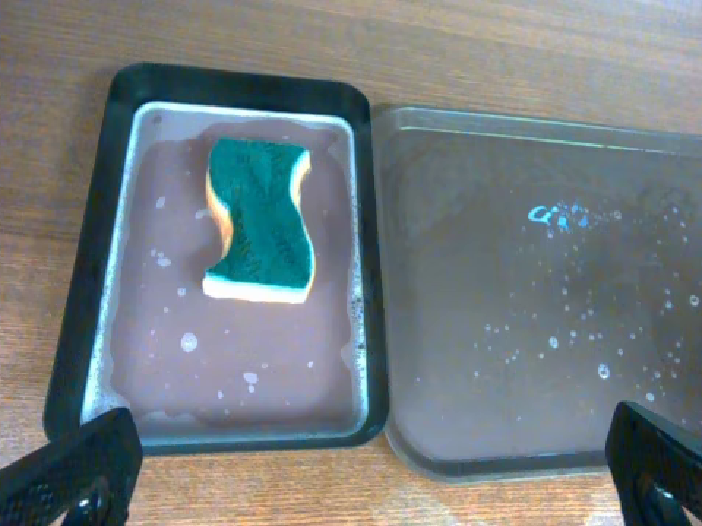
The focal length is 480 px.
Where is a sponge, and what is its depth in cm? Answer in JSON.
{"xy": [256, 170], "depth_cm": 33.5}
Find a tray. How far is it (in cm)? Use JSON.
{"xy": [598, 284], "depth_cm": 39.7}
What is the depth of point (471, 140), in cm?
43.0
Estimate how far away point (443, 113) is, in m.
0.422
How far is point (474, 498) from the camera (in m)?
0.309
